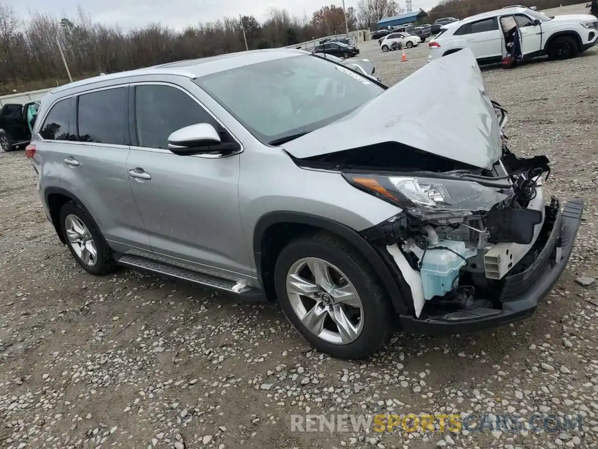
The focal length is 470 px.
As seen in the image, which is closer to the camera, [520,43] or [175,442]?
[175,442]

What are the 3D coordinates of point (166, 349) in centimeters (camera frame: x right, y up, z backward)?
(-99, -93, -350)

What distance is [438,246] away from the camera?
7.98 ft

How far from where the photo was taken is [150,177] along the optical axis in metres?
3.51

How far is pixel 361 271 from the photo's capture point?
255 cm

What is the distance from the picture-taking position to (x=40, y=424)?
2967 mm

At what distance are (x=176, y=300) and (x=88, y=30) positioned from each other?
244 ft

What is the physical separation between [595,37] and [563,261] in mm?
13829

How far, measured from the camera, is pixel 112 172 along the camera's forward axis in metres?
3.86

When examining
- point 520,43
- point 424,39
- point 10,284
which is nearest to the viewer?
point 10,284

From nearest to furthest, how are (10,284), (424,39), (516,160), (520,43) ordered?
(516,160), (10,284), (520,43), (424,39)

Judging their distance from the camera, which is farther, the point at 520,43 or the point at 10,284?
the point at 520,43

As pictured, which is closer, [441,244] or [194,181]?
[441,244]

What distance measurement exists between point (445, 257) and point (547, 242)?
0.80 meters

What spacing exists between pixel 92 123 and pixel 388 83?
13.1 m

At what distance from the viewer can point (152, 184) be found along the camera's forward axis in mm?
3516

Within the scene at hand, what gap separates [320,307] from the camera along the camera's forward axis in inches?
115

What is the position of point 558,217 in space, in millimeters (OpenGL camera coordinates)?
(1645, 46, -2975)

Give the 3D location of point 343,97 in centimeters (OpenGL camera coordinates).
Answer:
(35, 100, -368)

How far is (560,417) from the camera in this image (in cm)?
233

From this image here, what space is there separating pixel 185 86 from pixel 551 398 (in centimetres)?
295

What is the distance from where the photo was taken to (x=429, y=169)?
2.71 meters

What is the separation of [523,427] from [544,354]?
0.60 meters
